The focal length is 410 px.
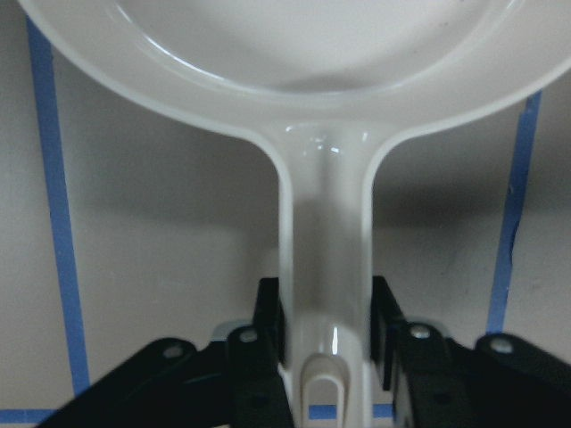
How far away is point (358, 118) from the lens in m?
0.154

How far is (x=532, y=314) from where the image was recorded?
0.236m

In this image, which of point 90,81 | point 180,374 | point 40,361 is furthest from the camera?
point 40,361

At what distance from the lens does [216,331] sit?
0.371 feet

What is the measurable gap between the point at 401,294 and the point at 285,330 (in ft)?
0.372

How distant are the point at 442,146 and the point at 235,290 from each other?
0.442 feet

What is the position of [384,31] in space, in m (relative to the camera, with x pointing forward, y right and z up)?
(0.174, 0.040, 0.077)

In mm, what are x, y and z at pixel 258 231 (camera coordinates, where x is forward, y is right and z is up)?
(220, -17, -10)

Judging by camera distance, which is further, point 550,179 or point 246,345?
point 550,179

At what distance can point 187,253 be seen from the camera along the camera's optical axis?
0.726ft

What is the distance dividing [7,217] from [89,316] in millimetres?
67

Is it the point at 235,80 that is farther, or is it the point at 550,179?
the point at 550,179

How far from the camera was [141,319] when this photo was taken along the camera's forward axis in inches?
8.90

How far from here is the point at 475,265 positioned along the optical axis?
23.0cm

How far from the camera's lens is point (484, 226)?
0.227 m

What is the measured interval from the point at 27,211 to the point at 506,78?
230 mm

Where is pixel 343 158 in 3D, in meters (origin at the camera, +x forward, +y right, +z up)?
(0.151, 0.020, 0.020)

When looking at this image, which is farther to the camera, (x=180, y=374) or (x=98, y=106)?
(x=98, y=106)

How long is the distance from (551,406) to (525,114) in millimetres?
173

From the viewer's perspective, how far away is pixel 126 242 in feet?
0.719

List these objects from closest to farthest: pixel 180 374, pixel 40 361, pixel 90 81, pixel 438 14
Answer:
pixel 180 374, pixel 438 14, pixel 90 81, pixel 40 361

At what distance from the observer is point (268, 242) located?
0.222 m

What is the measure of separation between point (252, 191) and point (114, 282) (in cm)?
8.9
